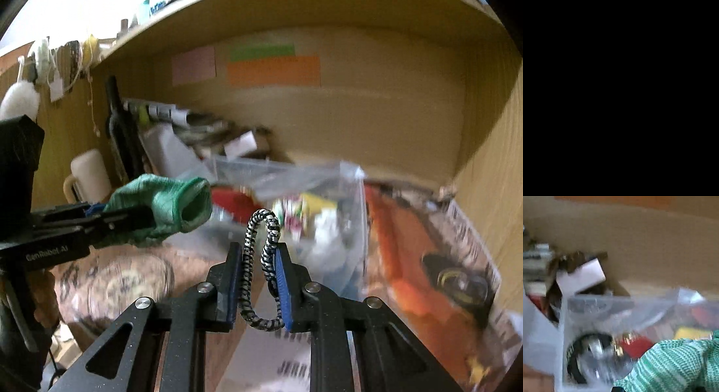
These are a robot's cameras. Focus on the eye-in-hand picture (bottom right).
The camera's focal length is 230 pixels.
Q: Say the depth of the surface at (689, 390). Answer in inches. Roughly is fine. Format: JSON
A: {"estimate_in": 4}
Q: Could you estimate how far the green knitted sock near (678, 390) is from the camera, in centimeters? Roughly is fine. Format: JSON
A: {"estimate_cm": 9}
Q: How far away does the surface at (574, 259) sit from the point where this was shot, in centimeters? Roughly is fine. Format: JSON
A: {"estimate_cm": 34}
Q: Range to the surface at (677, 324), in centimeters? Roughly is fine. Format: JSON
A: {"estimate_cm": 38}
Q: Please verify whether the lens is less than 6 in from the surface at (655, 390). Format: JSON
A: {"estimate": true}
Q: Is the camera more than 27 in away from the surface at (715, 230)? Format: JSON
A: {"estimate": false}
